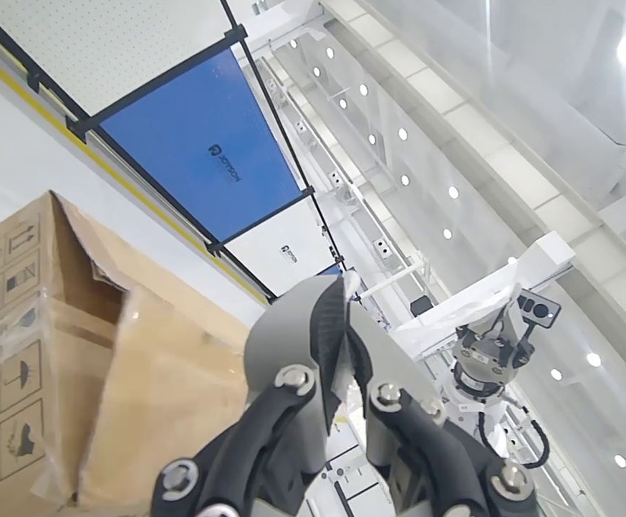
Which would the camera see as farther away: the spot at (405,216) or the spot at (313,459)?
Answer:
That would be the spot at (405,216).
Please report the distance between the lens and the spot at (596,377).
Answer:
Roughly 4.84 m.
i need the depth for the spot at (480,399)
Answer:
That's 0.39 m.
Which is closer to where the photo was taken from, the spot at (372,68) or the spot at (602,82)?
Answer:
Looks like the spot at (602,82).
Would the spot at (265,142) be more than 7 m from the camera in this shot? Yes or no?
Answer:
no
